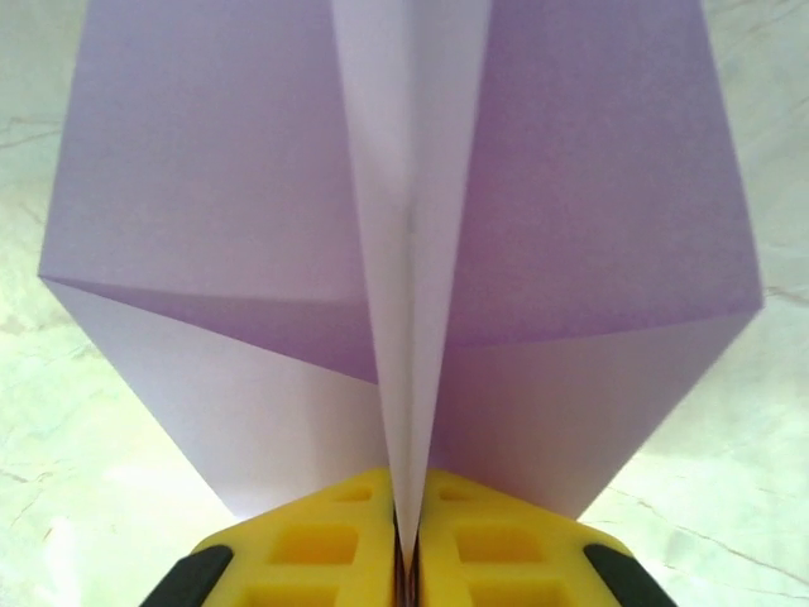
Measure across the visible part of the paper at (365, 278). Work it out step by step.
Real size: about 11.5 cm
Edge pixels: (44, 278), (757, 278)
Size in the image = 757 - 44 = 713 px
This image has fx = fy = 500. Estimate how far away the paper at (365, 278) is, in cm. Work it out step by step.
Distance from the camera = focal length * real size / size in the image = 500 * 11.5 / 713 = 8.1 cm
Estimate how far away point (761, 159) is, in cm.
7.9
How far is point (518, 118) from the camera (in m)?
0.07
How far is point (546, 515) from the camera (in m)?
0.07
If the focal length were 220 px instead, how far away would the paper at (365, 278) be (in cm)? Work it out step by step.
Distance from the camera = focal length * real size / size in the image = 220 * 11.5 / 713 = 3.5 cm
